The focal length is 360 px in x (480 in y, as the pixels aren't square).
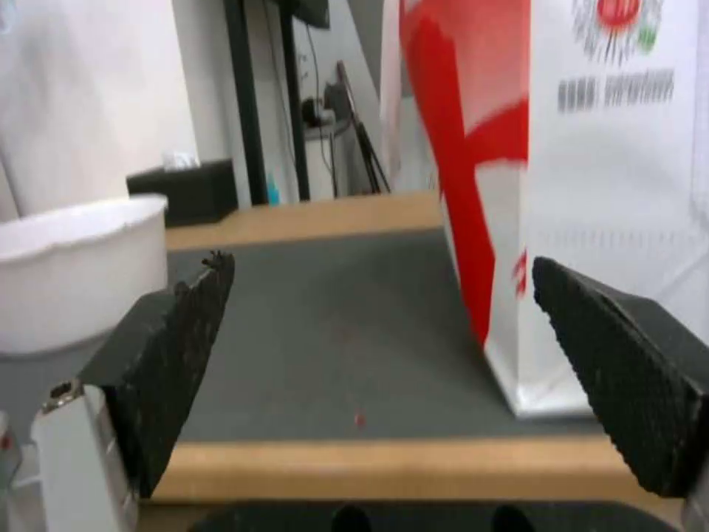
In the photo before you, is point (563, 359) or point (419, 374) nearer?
point (563, 359)

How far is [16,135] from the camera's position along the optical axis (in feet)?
3.011

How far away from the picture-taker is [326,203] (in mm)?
862

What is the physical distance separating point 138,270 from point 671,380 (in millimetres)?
489

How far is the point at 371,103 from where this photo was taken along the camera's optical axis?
114.90 inches

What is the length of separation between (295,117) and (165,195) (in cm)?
82.4

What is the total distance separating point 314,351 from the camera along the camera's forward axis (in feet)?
1.180

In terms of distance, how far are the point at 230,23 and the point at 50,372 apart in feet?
2.600

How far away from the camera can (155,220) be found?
0.453 meters

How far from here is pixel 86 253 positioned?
14.95 inches

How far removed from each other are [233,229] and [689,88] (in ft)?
2.342

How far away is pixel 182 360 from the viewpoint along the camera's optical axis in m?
0.091

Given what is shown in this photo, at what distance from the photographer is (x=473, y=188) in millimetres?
255

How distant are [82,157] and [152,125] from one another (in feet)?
0.694

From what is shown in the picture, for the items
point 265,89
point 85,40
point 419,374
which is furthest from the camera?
point 265,89

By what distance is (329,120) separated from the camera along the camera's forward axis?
7.403ft

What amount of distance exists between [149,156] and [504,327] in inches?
37.00

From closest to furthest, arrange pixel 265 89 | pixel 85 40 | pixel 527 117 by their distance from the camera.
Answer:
pixel 527 117
pixel 85 40
pixel 265 89

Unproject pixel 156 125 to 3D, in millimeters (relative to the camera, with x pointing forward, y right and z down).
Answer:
(887, -500, -261)

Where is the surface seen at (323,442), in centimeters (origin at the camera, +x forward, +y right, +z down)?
(26.8, -2.5, 10.0)

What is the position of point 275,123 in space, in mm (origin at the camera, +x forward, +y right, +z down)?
(1361, -310, -406)

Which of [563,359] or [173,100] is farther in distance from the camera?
[173,100]

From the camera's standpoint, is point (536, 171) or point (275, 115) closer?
point (536, 171)
